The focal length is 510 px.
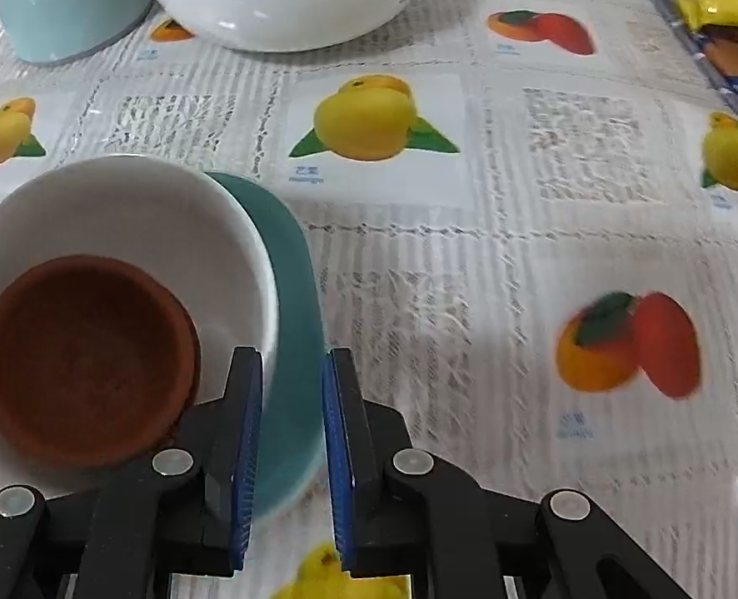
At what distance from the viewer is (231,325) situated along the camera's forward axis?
16.6cm

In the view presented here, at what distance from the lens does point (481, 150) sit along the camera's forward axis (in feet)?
0.856

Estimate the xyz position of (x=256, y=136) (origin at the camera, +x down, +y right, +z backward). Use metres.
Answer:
(-0.087, -0.059, -0.259)

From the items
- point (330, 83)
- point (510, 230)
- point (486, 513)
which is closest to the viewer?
point (486, 513)

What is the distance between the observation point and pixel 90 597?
1.85 inches

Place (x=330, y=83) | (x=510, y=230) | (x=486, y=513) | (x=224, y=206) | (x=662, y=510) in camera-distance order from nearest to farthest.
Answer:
(x=486, y=513), (x=224, y=206), (x=662, y=510), (x=510, y=230), (x=330, y=83)

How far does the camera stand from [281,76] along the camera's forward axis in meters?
0.287

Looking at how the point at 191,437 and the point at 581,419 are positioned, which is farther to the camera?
the point at 581,419

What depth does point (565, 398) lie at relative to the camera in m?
0.205

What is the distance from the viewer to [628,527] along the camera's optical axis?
0.590 ft

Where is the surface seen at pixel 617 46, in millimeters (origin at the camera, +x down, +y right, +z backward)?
(-179, 194, -318)

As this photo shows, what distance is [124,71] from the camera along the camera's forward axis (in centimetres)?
29.3

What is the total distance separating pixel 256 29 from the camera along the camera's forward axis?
0.248 meters

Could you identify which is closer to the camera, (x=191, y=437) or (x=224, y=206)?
(x=191, y=437)

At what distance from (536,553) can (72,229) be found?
16.9 centimetres

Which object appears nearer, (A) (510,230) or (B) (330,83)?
(A) (510,230)

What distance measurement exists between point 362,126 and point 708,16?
0.307 m

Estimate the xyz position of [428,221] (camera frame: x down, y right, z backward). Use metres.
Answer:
(-0.036, 0.029, -0.241)

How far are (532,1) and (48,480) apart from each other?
42.3 cm

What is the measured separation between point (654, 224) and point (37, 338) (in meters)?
0.286

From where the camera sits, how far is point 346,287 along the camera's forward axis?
22.6cm

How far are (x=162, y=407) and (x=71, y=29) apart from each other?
1.006 feet

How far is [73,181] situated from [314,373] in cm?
10.6
